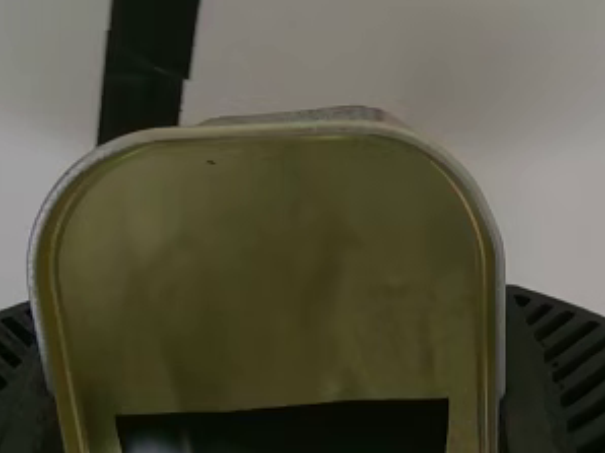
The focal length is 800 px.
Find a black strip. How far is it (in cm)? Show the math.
Location: (352, 435)
Opposite edges: (121, 448), (446, 432)
Size in the image = √((446 - 121)² + (448 - 432)²) = 325 px
Actual size ≈ 3.9 cm
Depth = focal length · actual size / size in the image = 800 · 3.9 / 325 = 9.6 cm
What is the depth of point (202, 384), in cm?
9.4
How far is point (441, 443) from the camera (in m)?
0.10
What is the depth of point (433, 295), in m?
0.09
